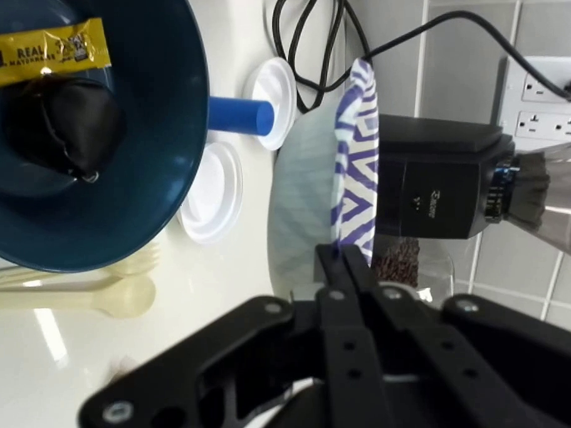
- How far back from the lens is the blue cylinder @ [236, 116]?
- 38 centimetres
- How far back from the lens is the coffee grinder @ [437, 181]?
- 46 centimetres
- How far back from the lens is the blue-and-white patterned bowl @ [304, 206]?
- 17 centimetres
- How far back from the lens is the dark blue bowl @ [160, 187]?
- 29 centimetres
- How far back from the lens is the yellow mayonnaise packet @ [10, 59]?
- 23 centimetres
